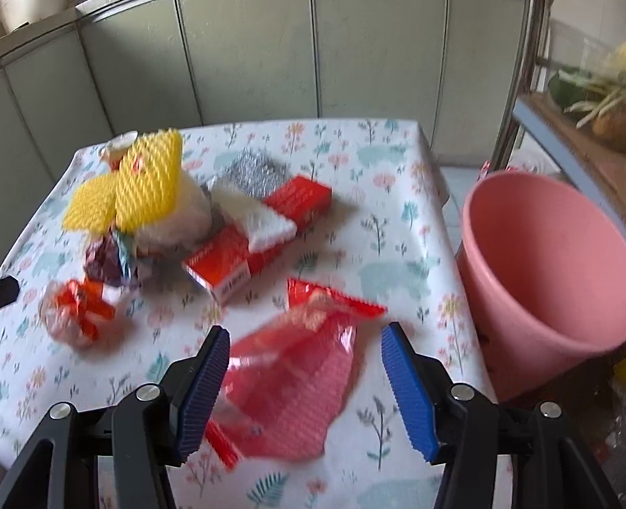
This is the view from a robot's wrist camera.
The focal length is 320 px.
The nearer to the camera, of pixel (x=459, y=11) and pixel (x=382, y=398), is pixel (x=382, y=398).
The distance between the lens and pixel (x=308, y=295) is 0.20 meters.
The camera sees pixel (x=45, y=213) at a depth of 0.32 meters.
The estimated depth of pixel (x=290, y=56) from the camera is 0.82 meters.
